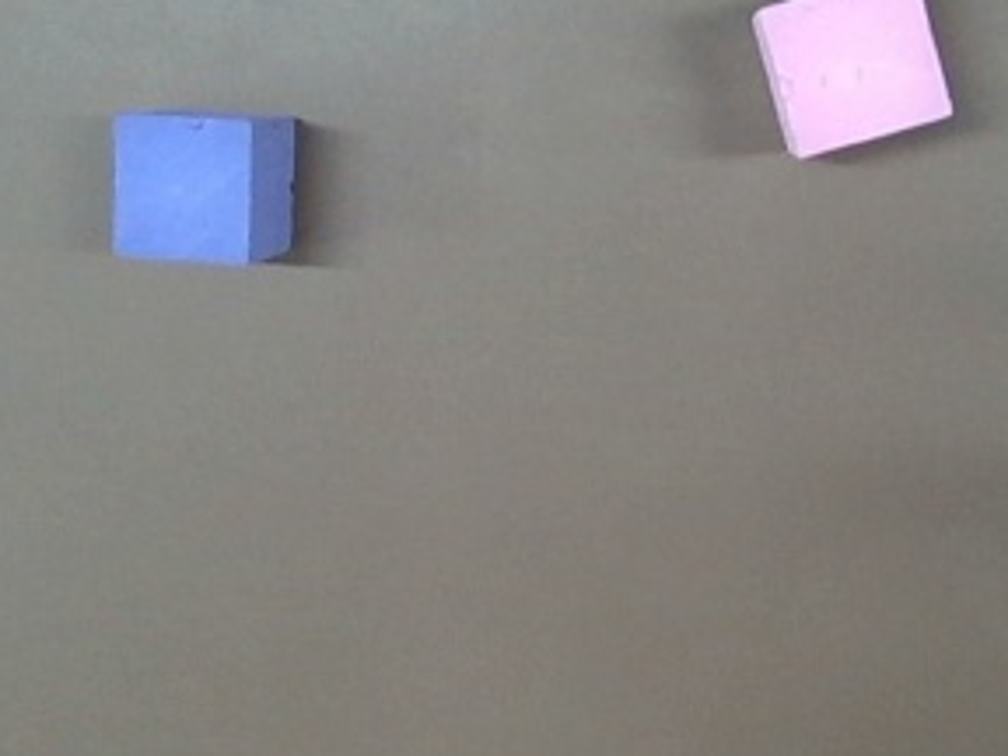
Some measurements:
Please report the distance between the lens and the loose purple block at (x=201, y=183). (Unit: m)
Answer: 0.555 m
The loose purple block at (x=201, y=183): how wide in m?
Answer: 0.075 m
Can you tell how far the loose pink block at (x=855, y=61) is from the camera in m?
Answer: 0.523 m
